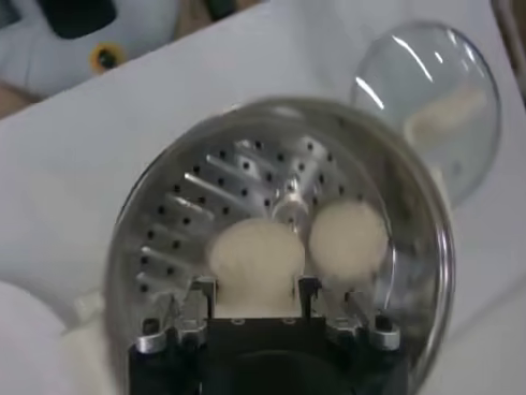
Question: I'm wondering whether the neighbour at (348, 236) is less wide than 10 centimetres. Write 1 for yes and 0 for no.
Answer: 1

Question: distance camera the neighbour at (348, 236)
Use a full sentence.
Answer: The range from the camera to the neighbour at (348, 236) is 31.8 centimetres.

